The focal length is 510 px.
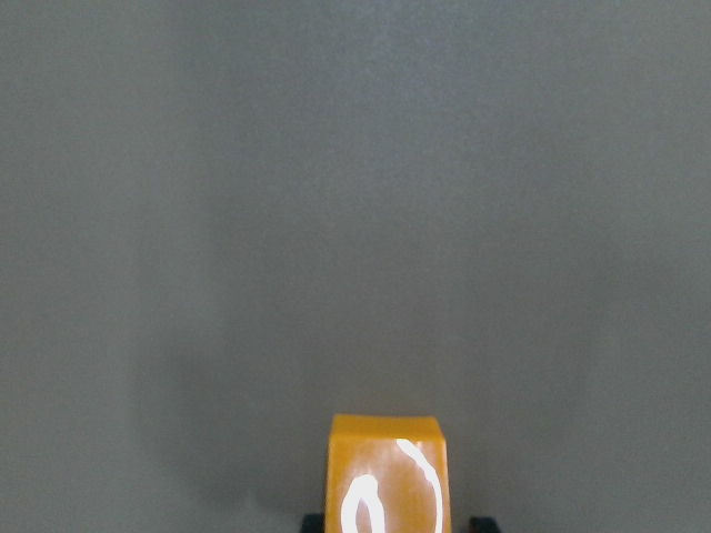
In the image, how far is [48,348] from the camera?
158 mm

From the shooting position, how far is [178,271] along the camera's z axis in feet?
0.52

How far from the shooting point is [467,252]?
0.16 m

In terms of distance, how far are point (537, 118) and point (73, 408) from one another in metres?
0.17

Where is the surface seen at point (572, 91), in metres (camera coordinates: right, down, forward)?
(0.065, -0.053, 0.156)

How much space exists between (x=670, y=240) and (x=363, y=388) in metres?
0.10

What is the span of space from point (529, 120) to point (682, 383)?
3.66 inches

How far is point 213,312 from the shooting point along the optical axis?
15.7cm

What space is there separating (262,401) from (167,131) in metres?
0.09

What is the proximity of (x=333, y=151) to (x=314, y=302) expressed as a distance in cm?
4.6

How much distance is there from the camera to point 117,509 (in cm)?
15.8

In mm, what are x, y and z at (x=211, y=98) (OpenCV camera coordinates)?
(-44, -51, 157)

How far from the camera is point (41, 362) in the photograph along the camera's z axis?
15.8 centimetres

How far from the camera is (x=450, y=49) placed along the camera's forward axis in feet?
0.51

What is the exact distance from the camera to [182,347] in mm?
157

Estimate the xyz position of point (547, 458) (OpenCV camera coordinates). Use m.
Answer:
(0.058, 0.059, 0.157)

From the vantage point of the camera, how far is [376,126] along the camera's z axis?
156 millimetres

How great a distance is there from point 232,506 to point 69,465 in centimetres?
5.2
